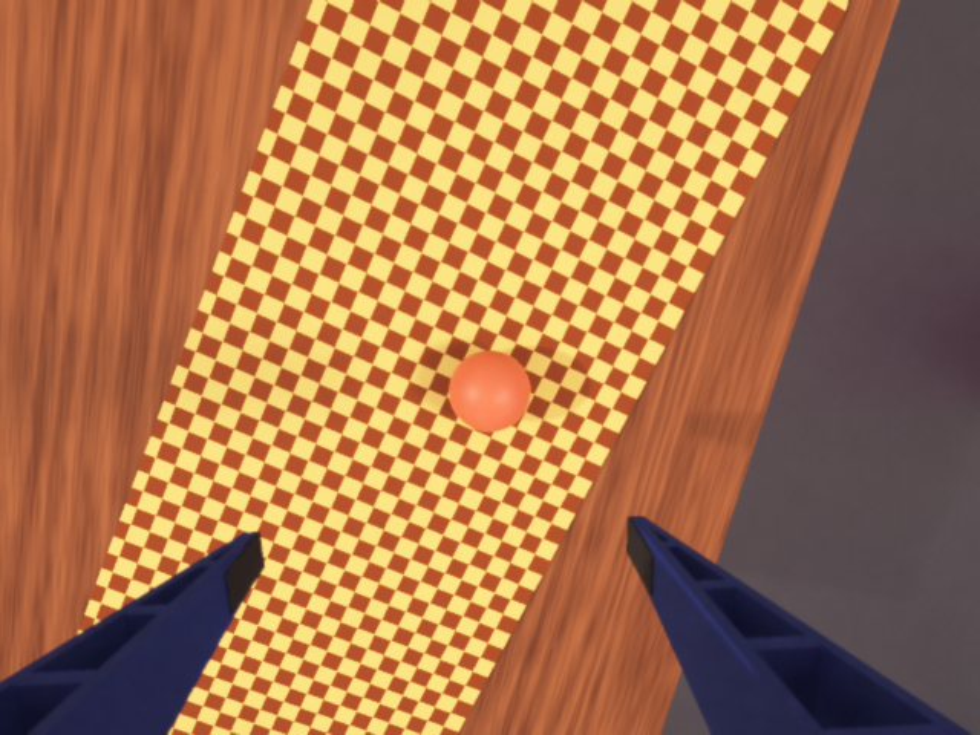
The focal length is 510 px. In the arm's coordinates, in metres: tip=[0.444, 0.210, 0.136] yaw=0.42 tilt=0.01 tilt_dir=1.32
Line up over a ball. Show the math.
Ball: pixel (489, 391)
Spot straight below the gripper: (456, 414)
Error right in the image ≈ 0.017 m
Error up in the image ≈ 0.016 m
Image right, in the arm's axes = (cos(yaw), sin(yaw)) = (cos(0.42), sin(0.42)) = (0.913, 0.408)
Image up, in the arm's axes = (-sin(yaw), cos(yaw)) = (-0.408, 0.913)
Move = error right · image right + error up · image up = 0.017 · (0.913, 0.408) + 0.016 · (-0.408, 0.913) = (0.009, 0.022) m
Goal = tip + move = (0.444, 0.210) + (0.009, 0.022) = (0.453, 0.232) m
Length of the move = √(0.009² + 0.022²) = 0.024 m
Lined up already (within 0.02 m)? 0.024 ≥ 0.02, so no
